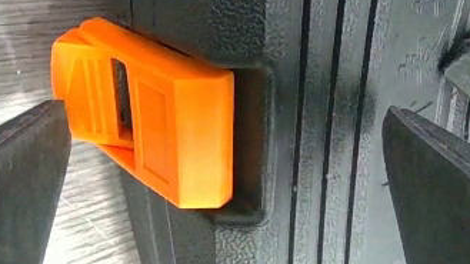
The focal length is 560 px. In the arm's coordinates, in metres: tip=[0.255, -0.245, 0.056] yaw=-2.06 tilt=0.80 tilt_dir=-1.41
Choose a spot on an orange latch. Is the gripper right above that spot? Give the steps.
Orange latch: at (177, 144)
Spot straight below the gripper: (225, 114)
Error right in the picture ≈ -0.025 m
Error up in the picture ≈ 0.008 m (measured parallel to the ground, though from here the point appears below the landing spot)
Picture right, in the arm's axes = (cos(yaw), sin(yaw)) = (cos(-2.06), sin(-2.06)) = (-0.470, -0.883)
Picture up, in the arm's axes = (-sin(yaw), cos(yaw)) = (0.883, -0.470)
Move = error right × picture right + error up × picture up = -0.025 × (-0.470, -0.883) + 0.008 × (0.883, -0.470) = (0.019, 0.018) m
Target = tip + move = (0.255, -0.245) + (0.019, 0.018) = (0.274, -0.227) m
Distance to move = √(0.019² + 0.018²) = 0.026 m
Lined up (within 0.02 m)? 0.026 ≥ 0.02, so no
